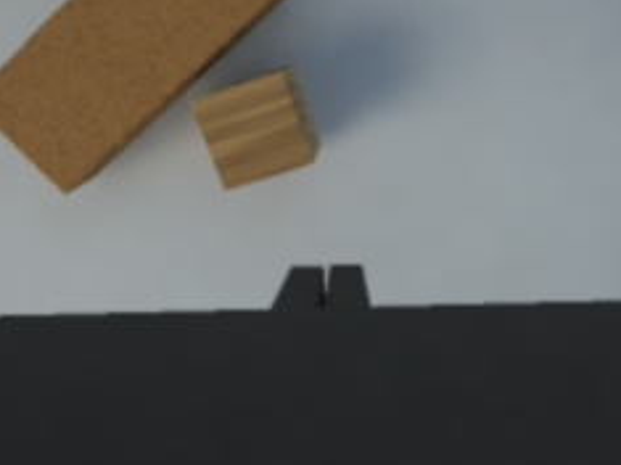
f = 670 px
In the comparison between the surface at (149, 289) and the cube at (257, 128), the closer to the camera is the cube at (257, 128).
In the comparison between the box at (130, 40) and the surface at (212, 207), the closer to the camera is the box at (130, 40).
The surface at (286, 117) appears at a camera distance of 20.1cm.
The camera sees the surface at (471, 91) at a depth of 22.1cm.
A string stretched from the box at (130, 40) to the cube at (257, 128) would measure 4.6cm.
